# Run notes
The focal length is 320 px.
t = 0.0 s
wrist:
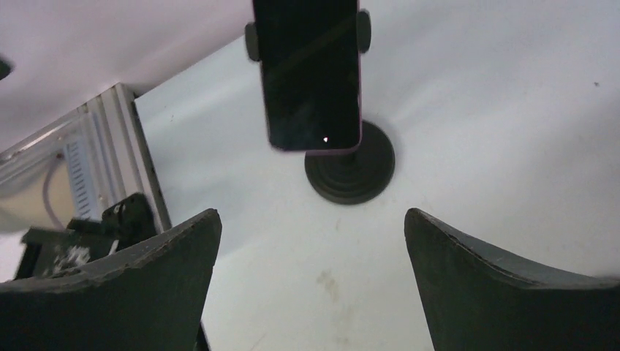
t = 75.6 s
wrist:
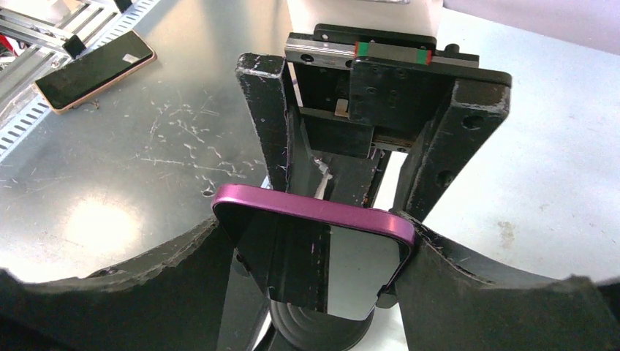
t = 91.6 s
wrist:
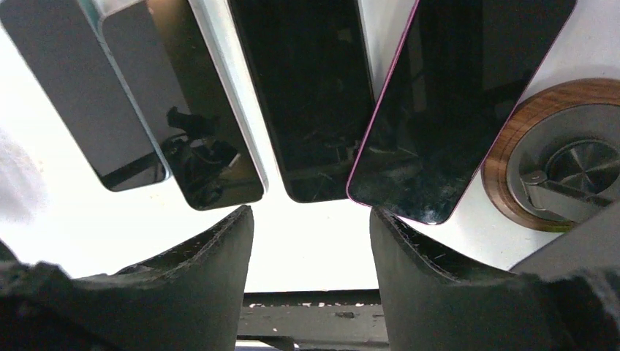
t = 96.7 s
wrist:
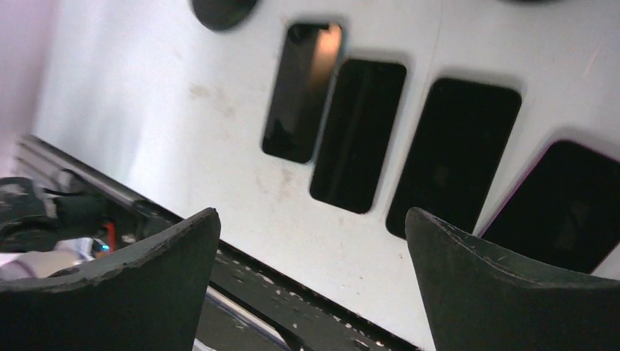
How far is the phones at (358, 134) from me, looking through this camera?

About 303 mm.

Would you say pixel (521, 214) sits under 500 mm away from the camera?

Yes.

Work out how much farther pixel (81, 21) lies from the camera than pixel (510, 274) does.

About 466 mm.

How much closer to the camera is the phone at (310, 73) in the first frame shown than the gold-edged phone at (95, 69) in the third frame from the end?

262 mm.

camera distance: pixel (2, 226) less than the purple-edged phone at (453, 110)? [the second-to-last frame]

No.

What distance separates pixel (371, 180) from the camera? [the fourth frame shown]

About 298 mm.

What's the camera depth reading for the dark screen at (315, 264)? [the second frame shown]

About 127 mm.

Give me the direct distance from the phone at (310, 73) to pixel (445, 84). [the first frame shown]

About 258 mm.

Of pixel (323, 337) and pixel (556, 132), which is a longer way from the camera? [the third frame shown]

Pixel (323, 337).

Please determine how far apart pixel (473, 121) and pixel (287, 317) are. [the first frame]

About 322 mm.

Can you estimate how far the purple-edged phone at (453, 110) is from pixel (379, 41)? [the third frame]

About 57 mm.

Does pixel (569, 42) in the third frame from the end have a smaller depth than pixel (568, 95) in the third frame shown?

No.

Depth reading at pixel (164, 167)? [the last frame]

About 434 mm.

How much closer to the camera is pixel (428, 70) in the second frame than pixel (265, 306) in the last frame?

234 mm.

